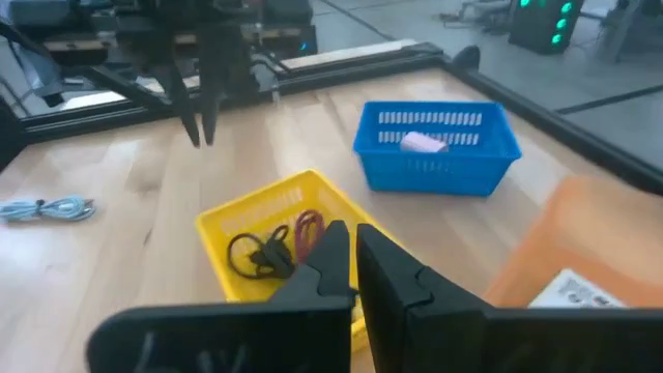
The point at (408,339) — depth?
around 63 millimeters
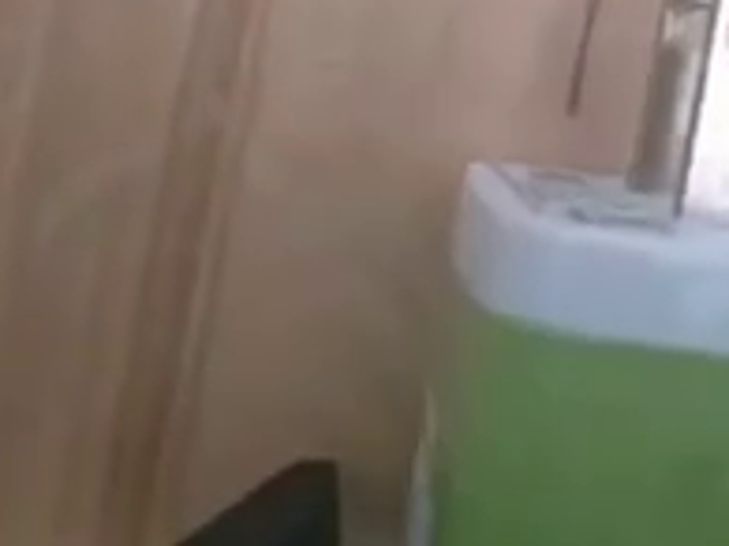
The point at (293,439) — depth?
around 103 millimeters
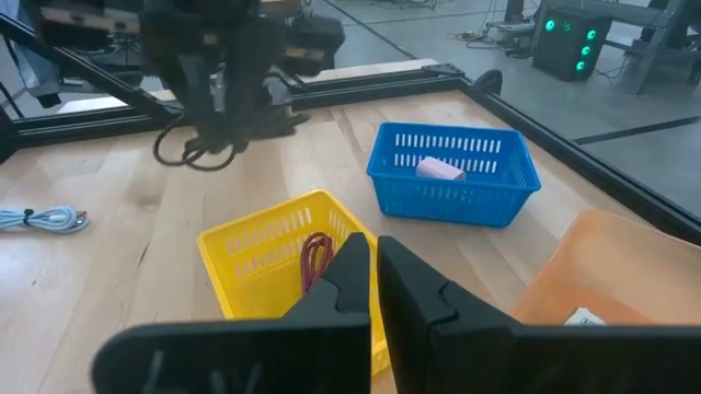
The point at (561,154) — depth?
around 434 millimeters
